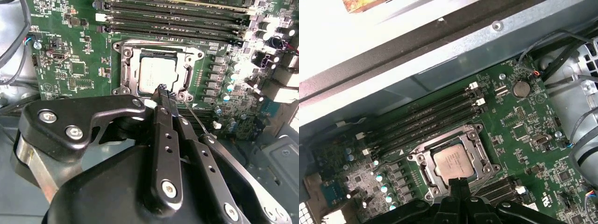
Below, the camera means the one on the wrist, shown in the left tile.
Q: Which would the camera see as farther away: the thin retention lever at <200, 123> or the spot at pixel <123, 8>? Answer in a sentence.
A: Of the pair the thin retention lever at <200, 123> and the spot at pixel <123, 8>, the one farther out is the thin retention lever at <200, 123>.
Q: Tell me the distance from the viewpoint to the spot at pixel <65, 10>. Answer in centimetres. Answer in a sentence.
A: The range from the camera to the spot at pixel <65, 10> is 18.6 cm.
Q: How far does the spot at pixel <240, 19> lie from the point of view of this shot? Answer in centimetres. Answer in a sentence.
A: The distance from the camera to the spot at pixel <240, 19> is 18.7 cm.
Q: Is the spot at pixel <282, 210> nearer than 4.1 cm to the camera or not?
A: No.
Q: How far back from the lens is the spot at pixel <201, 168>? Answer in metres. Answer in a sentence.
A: The distance between the lens and the spot at pixel <201, 168> is 0.081 m.
